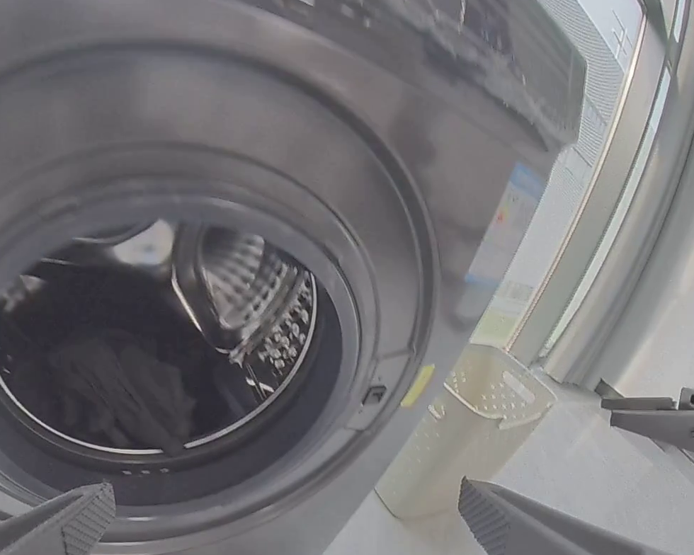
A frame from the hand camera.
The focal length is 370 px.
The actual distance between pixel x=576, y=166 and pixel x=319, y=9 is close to 177.5 cm.
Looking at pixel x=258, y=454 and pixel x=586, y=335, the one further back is pixel x=586, y=335.
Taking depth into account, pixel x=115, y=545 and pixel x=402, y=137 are 45.6 cm apart.
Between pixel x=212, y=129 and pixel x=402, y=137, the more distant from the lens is pixel x=402, y=137.
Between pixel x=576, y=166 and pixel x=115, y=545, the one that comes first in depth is pixel x=115, y=545.
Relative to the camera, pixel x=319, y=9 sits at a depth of 15.8 cm.
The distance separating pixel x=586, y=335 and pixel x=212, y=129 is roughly 216.2 cm.
